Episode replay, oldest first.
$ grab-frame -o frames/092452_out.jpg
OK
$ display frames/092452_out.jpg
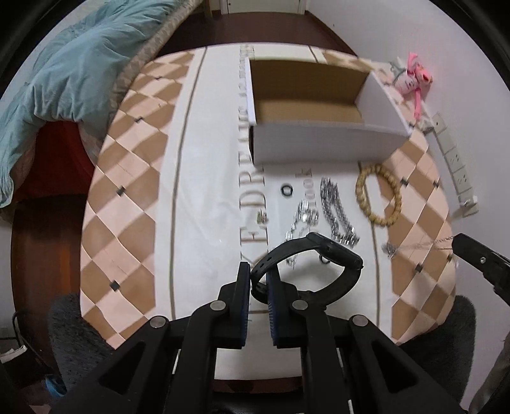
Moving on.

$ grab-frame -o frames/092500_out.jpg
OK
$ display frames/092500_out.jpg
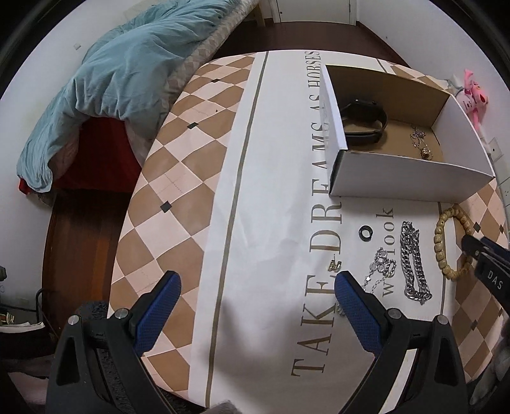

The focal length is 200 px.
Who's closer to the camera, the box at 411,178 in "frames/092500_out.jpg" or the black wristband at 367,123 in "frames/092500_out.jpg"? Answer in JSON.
{"value": "box"}

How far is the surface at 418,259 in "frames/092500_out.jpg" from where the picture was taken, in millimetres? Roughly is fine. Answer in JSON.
{"value_mm": 134}

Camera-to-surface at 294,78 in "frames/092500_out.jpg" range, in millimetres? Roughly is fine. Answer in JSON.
{"value_mm": 242}

